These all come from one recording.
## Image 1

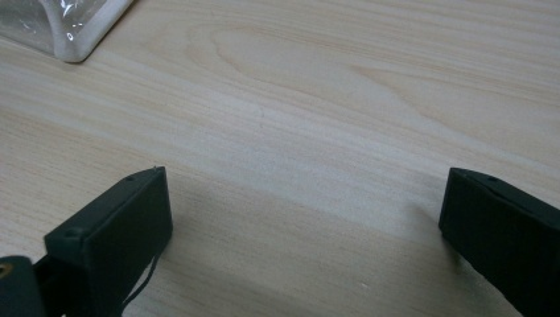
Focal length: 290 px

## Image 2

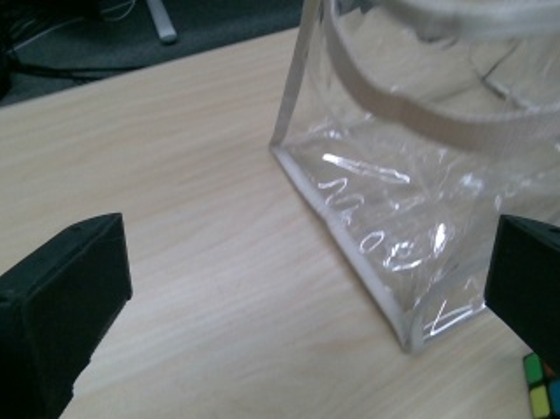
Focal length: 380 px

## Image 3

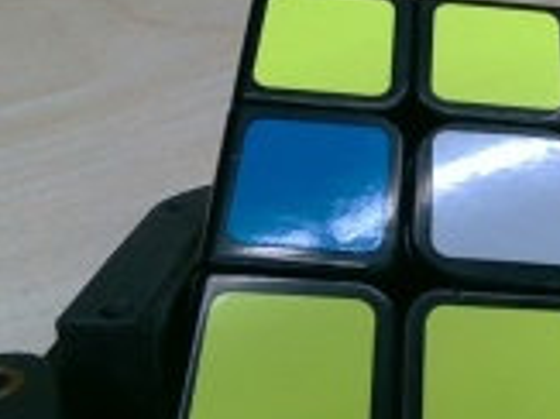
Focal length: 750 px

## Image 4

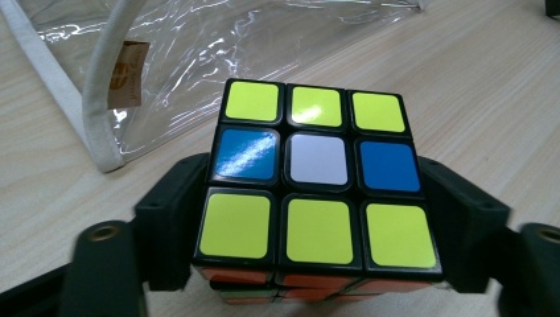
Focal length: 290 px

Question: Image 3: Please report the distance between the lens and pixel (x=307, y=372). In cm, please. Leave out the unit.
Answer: 6.1

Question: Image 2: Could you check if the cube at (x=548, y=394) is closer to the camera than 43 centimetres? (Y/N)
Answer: Y

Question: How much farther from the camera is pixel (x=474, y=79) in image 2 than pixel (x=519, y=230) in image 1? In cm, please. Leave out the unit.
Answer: 34.0

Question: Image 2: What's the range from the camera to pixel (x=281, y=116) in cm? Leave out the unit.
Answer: 31.5

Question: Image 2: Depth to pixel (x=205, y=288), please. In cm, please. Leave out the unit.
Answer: 26.0

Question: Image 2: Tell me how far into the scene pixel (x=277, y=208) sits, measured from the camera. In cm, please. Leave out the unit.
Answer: 30.1

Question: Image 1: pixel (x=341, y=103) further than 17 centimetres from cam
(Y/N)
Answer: N

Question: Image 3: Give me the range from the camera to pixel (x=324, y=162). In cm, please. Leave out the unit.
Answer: 7.1

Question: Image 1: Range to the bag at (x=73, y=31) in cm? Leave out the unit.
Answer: 13.8

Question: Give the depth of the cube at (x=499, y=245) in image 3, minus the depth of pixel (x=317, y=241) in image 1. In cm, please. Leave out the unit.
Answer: -3.2

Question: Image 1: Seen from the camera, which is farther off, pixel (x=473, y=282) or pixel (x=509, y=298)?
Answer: pixel (x=473, y=282)

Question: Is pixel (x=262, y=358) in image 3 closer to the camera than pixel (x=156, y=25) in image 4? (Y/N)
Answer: Y

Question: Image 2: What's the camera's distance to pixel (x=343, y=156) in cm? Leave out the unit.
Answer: 33.3

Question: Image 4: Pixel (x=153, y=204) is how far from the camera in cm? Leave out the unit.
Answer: 6.3

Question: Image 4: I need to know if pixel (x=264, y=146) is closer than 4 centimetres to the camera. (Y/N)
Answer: N

